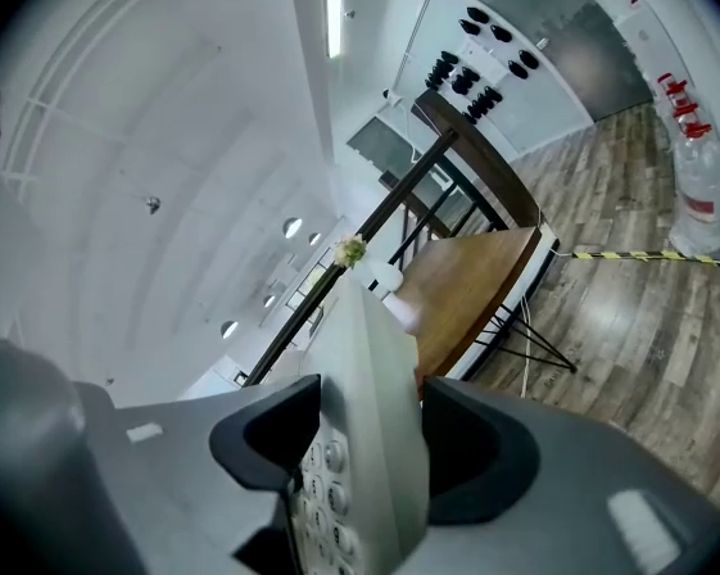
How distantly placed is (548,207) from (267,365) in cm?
291.9

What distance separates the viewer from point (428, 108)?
1.032m

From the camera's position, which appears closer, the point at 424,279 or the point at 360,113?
the point at 424,279

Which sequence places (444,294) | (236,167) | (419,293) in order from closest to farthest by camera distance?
(444,294), (419,293), (236,167)

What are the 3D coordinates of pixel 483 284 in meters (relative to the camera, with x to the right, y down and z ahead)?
(0.319, -0.008, 0.449)

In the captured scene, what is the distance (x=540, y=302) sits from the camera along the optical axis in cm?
104.9

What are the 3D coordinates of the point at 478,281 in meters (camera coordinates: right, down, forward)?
(0.319, -0.015, 0.472)

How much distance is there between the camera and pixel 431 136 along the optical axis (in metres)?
3.458

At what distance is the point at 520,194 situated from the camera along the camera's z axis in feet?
3.840

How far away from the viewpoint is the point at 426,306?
2.079ft

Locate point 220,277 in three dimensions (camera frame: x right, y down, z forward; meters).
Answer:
(-3.767, -0.248, 4.660)

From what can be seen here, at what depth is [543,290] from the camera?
107.2 centimetres

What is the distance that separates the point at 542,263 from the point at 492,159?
872 millimetres

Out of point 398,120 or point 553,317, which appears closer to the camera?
point 553,317

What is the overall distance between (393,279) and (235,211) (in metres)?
4.501

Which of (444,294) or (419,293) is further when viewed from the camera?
(419,293)

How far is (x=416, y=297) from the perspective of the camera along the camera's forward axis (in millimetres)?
758

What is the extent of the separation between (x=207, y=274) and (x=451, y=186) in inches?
213.82

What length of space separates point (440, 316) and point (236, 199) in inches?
187.01

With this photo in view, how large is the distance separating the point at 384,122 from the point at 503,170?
3.662m

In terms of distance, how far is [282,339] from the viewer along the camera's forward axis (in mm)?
1173

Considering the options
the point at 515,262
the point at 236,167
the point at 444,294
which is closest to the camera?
the point at 515,262

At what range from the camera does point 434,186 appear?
12.070 ft
